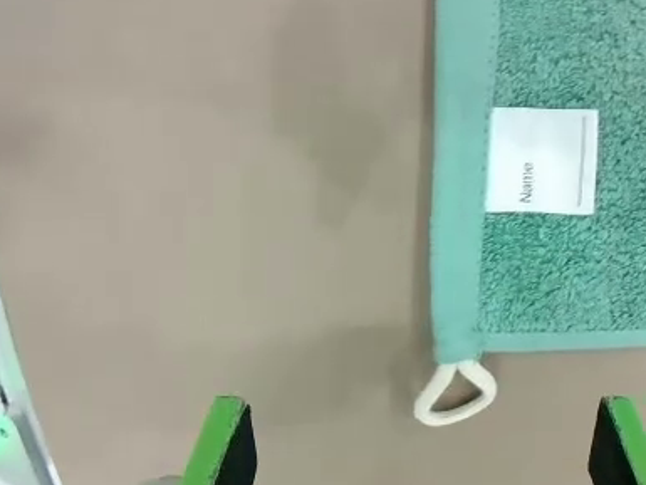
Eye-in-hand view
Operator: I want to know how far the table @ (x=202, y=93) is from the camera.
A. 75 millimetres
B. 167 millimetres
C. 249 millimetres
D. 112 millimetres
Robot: B
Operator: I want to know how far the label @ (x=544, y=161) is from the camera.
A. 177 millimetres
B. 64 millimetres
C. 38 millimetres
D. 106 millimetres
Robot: A
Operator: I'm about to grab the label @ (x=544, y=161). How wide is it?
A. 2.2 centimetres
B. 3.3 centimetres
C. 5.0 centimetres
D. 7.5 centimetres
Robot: B
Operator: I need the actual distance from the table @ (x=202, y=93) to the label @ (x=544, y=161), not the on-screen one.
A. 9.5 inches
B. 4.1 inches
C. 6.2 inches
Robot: B
